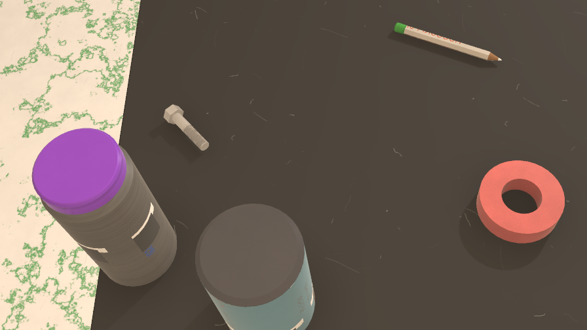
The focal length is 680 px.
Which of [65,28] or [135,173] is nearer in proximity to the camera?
[135,173]

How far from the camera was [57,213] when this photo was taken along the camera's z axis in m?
0.455

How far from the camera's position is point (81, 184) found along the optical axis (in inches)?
17.48

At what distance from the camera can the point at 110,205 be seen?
1.491ft

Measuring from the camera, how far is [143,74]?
0.678 metres

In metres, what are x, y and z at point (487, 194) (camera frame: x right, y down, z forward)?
(0.158, 0.024, 0.555)

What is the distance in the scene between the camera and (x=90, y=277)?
4.938 feet

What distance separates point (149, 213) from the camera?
1.644 feet

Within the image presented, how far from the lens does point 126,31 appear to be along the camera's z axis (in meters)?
1.862

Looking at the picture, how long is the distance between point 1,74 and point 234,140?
4.660 feet

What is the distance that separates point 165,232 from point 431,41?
31.5 centimetres

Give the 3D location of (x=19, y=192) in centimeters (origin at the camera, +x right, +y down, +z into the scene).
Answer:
(-65.8, 6.5, 163.5)

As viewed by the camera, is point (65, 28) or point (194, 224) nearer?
point (194, 224)

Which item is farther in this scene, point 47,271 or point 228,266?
point 47,271

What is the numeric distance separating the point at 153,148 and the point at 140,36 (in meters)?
0.141

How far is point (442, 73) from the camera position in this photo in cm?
64.4

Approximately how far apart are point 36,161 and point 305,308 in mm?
216
